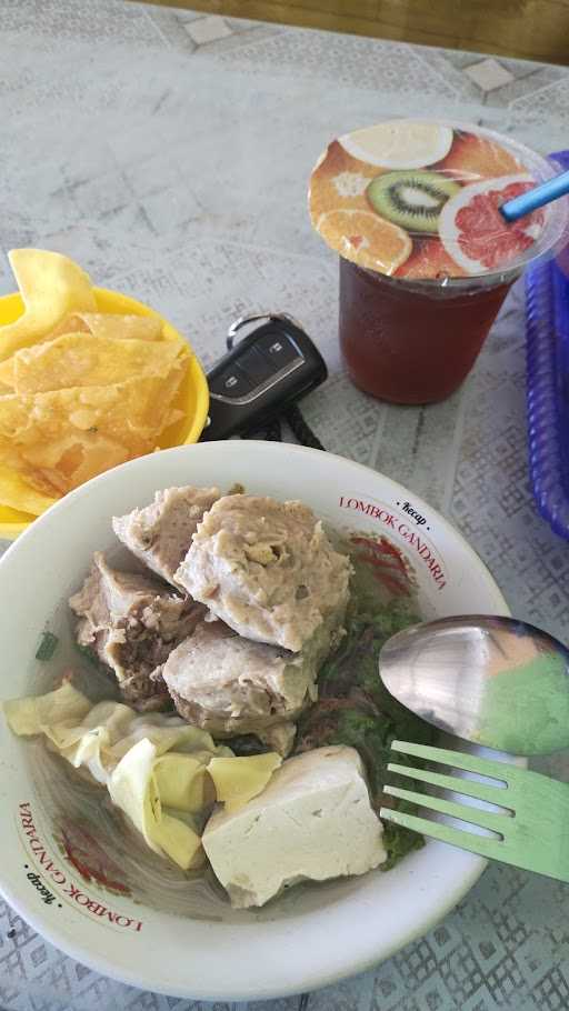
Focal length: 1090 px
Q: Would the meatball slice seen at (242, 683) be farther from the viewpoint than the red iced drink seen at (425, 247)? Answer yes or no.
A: No.
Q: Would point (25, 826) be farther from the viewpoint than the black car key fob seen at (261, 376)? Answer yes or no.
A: No.
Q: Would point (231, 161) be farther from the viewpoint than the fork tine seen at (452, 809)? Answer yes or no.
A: Yes.
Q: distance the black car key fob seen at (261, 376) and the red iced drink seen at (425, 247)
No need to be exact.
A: 10cm.
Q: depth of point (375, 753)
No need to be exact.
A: 35cm.
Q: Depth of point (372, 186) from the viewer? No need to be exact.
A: 43cm.
